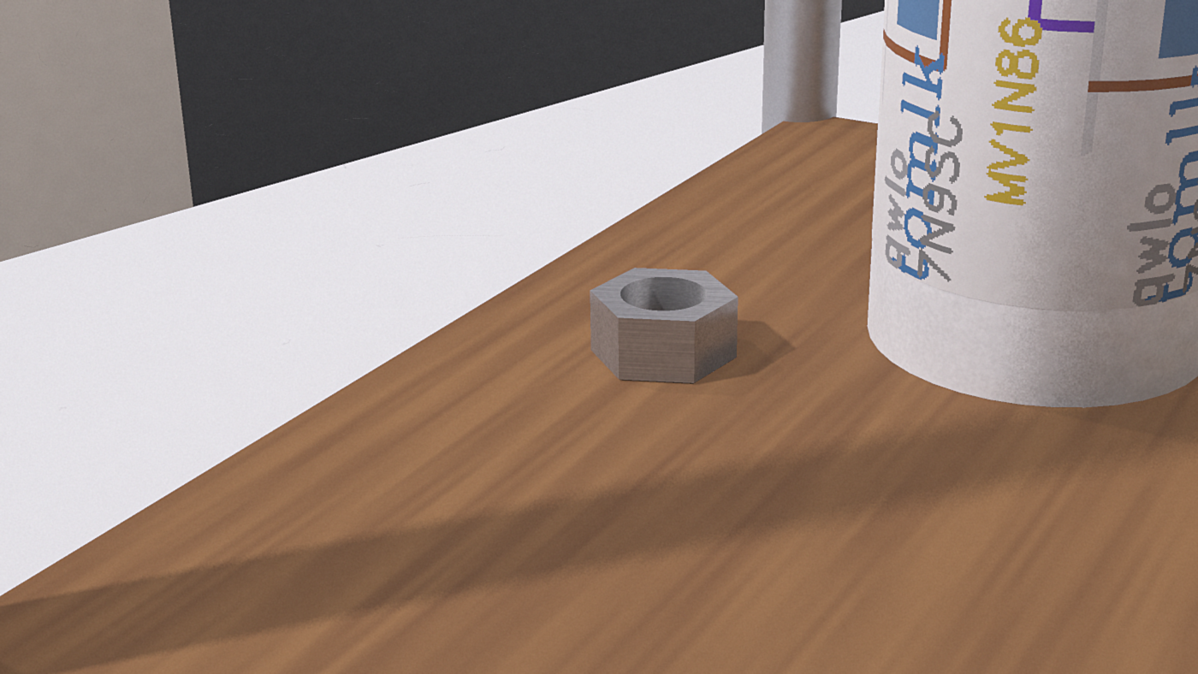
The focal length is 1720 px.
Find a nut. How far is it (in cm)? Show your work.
Location: (663, 334)
Edge pixels: (591, 322), (737, 328)
Size in pixels = √((737 − 591)² + (328 − 322)²) = 146 px
Actual size ≈ 2.2 cm
Depth = focal length × actual size / size in pixels = 1720 × 2.2 / 146 = 25.9 cm
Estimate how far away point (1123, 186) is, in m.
0.230
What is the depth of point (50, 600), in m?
0.202
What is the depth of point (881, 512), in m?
0.218
